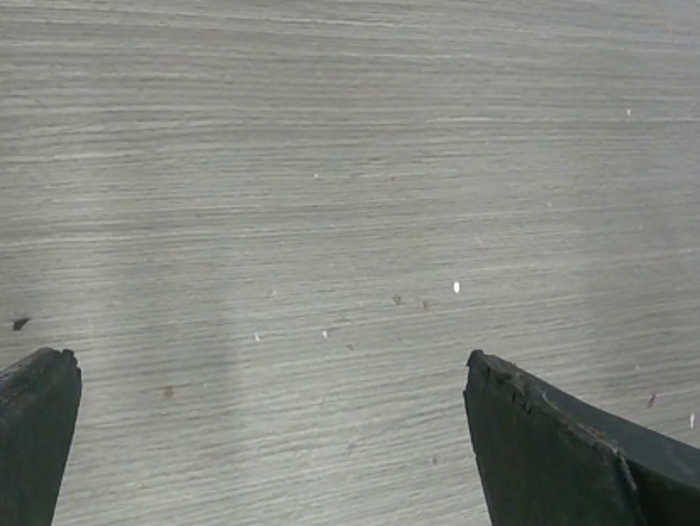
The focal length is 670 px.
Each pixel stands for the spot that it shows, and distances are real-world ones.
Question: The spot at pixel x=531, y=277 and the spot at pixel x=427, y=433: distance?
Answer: 4.2 in

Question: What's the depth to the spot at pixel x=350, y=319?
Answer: 13.0 in

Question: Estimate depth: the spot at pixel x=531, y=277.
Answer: 15.0 in

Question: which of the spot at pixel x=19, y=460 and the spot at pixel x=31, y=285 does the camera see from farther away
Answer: the spot at pixel x=31, y=285

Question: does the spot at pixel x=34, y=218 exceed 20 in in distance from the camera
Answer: nope

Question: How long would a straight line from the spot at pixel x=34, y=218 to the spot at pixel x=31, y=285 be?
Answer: 1.1 in

